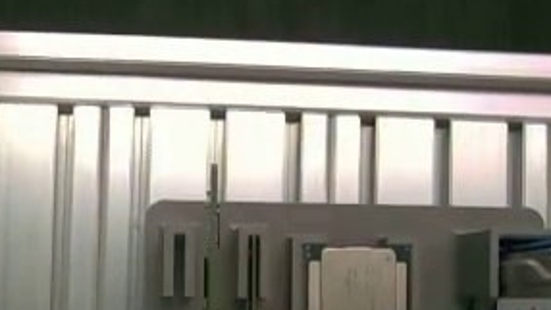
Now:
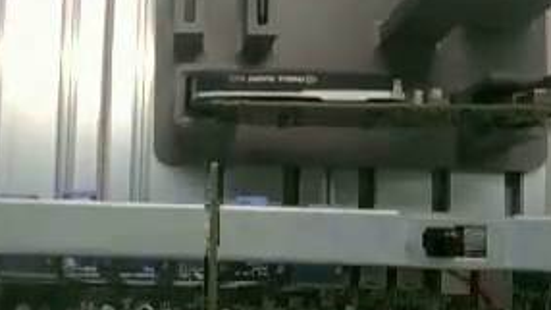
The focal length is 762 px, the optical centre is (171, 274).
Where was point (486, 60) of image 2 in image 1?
out of view
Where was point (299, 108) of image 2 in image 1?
out of view
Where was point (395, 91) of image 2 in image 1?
out of view
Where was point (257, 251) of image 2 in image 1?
out of view
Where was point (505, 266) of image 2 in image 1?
out of view
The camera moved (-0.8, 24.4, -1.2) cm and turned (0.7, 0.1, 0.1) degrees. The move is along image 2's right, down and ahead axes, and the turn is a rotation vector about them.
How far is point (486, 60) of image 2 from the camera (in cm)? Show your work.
Same point in image 1: out of view, so can't triangulate
Depth ≈ 39.9 cm
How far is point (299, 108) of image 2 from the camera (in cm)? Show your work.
Same point in image 1: out of view, so can't triangulate
Depth ≈ 32.3 cm
